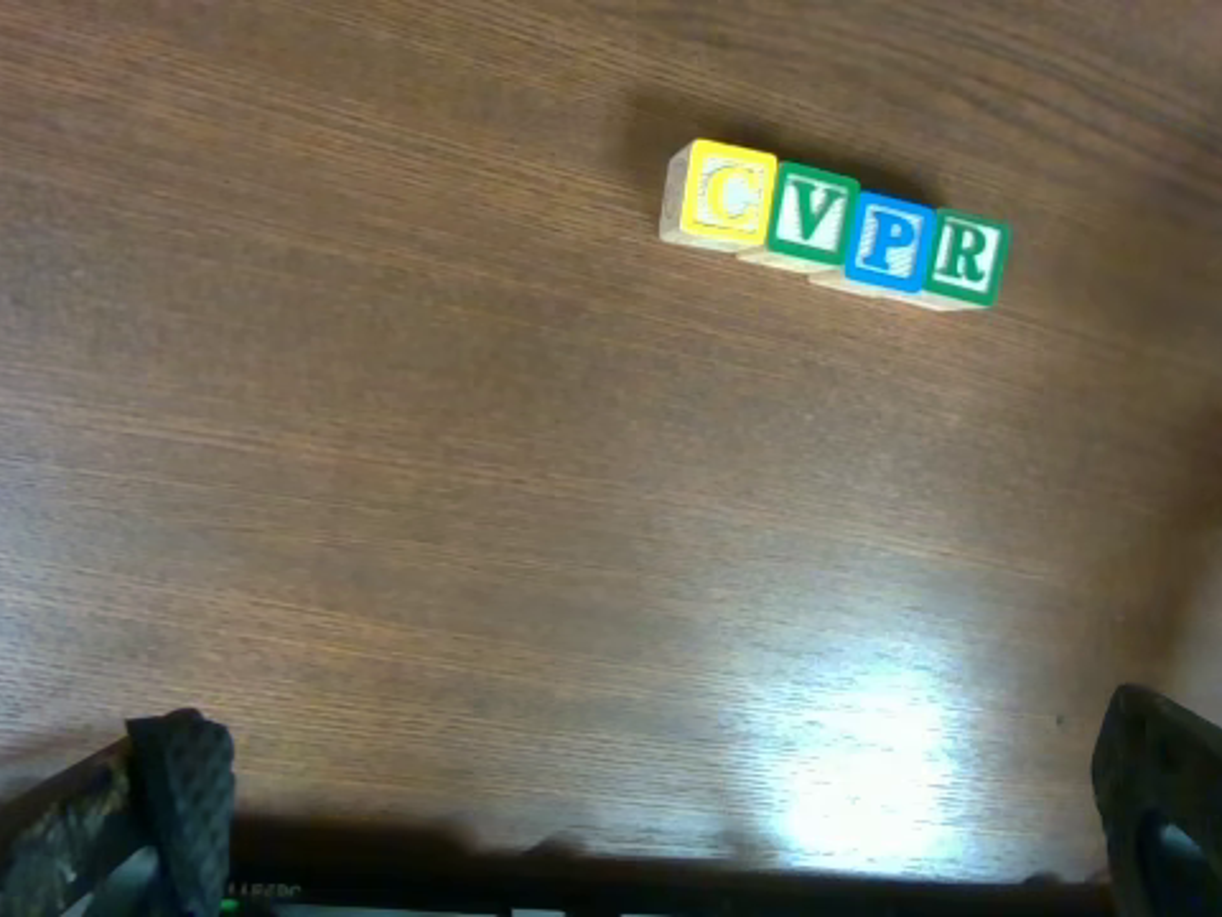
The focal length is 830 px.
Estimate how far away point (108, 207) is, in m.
0.258
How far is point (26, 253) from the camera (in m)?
0.255
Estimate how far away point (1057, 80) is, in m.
0.323
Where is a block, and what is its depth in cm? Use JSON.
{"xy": [719, 177], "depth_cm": 27.0}
